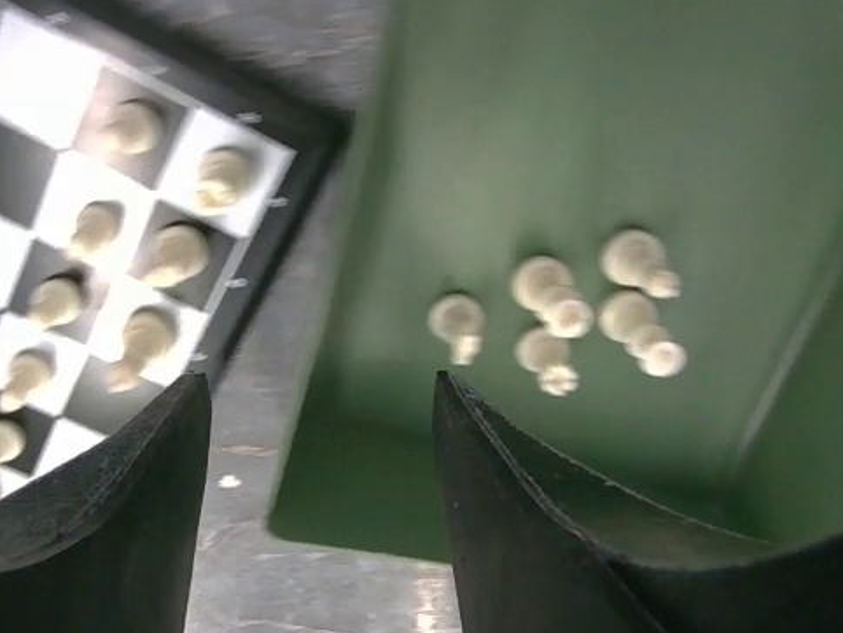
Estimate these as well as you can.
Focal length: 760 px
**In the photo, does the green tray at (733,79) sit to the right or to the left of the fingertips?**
right

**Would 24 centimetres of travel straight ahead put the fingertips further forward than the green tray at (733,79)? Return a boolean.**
True

